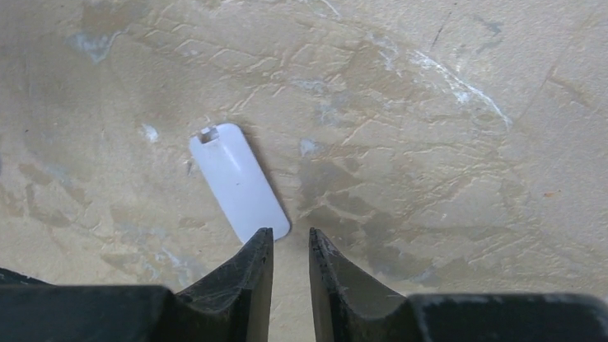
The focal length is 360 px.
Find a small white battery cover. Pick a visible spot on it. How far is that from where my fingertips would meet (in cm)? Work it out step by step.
Where the fingertips would meet: at (290, 238), depth ≈ 14.8 cm
Small white battery cover: at (222, 152), depth ≈ 16.6 cm
Ahead = object depth - fingertip depth = 16.6 - 14.8 = 1.8 cm
Right of the fingertips ≈ -3.2 cm
Down from the fingertips ≈ -3.7 cm
Straight-line distance = √(ahead² + right² + down²) = √(1.8² + (-3.2)² + (-3.7)²) = 5.2 cm
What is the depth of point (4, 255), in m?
0.21
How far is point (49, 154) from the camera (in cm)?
18.4
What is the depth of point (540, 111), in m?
0.14
